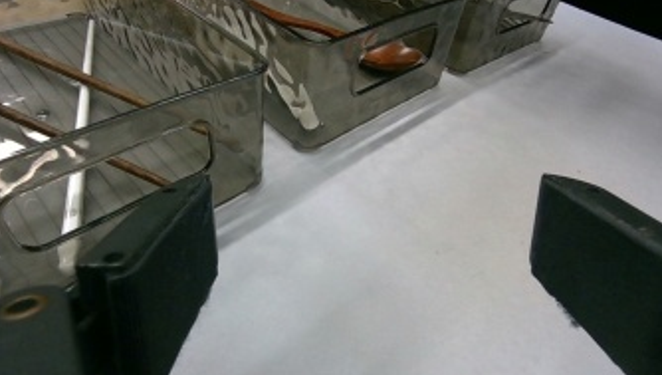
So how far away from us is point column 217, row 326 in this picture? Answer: 18.9 cm
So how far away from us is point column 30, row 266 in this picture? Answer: 17.0 cm
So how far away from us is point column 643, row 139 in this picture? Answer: 32.7 cm
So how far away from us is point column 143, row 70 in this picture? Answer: 31.1 cm
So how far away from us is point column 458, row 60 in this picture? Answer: 35.8 cm
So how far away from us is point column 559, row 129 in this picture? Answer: 32.5 cm
